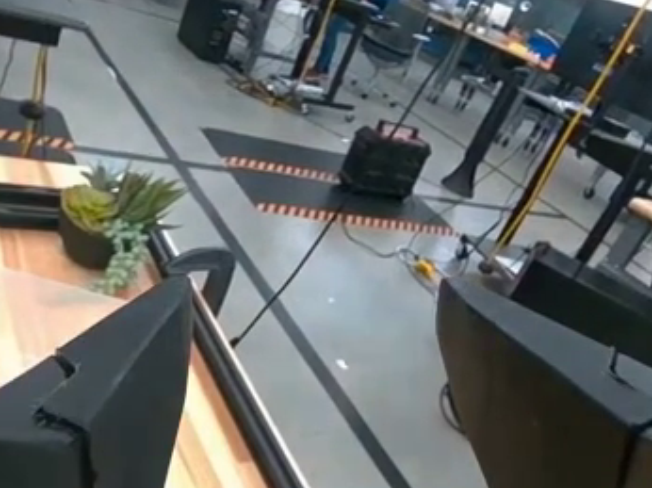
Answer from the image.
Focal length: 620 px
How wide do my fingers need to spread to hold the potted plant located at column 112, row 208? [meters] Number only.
0.11
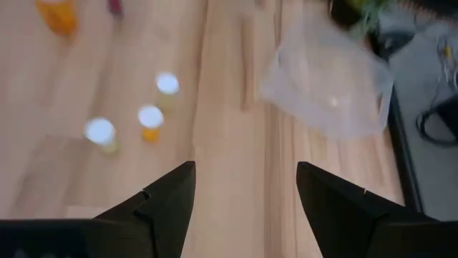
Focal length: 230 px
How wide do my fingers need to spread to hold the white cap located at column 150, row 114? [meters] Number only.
0.03
